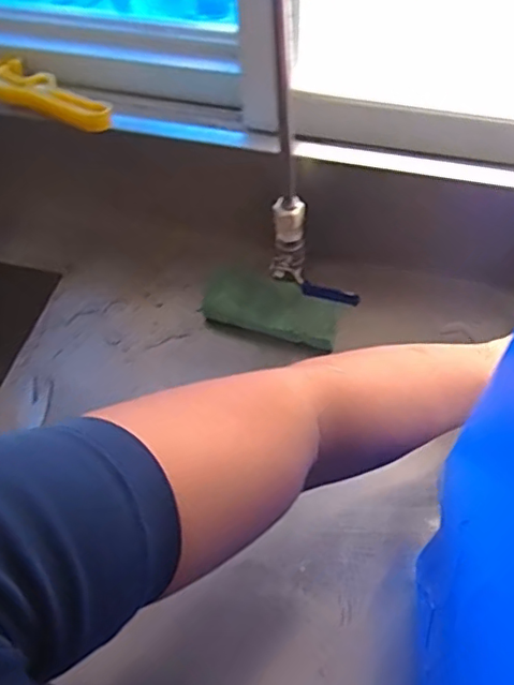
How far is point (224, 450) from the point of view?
0.999 feet

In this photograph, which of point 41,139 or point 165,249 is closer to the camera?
point 41,139

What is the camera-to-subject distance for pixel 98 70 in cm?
70.2

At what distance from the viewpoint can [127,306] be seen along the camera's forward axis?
2.296 ft

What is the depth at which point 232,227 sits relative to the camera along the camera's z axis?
2.448 ft

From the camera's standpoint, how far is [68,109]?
649 mm

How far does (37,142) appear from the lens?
70.3 cm

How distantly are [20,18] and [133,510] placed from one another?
0.676 metres

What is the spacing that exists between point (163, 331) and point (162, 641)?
1.020 ft

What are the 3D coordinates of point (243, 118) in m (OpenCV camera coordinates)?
(-0.015, -0.243, 0.669)

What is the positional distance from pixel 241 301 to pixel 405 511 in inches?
10.52

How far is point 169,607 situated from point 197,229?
0.421 metres

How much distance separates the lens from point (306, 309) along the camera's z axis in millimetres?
658

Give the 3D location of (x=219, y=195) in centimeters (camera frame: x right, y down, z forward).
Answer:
(-4.4, -17.4, 73.6)

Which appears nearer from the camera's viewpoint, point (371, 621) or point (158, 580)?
point (158, 580)

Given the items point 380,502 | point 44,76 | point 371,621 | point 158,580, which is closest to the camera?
point 158,580

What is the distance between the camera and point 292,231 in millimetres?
622

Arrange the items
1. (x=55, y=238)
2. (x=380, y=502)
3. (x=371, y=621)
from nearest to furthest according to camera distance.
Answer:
(x=371, y=621), (x=380, y=502), (x=55, y=238)

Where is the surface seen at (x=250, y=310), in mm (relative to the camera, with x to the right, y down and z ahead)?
(-7, -35, 671)

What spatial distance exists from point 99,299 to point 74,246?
0.103 m

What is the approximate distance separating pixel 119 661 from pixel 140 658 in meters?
0.019

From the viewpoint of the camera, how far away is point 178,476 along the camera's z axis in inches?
11.23

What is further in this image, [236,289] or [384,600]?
[236,289]
